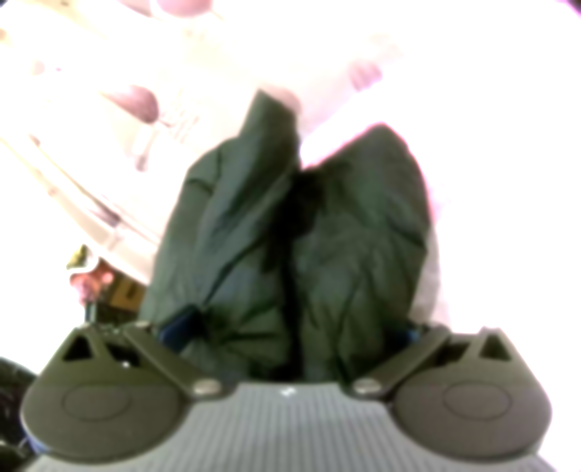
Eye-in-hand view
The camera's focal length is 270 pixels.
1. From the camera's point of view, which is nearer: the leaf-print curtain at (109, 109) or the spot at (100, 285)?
The leaf-print curtain at (109, 109)
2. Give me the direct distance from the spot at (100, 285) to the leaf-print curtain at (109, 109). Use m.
0.910 meters
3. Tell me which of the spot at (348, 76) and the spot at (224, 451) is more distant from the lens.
The spot at (348, 76)
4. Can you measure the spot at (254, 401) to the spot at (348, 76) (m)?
0.506 meters
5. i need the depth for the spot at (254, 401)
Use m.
0.054 meters
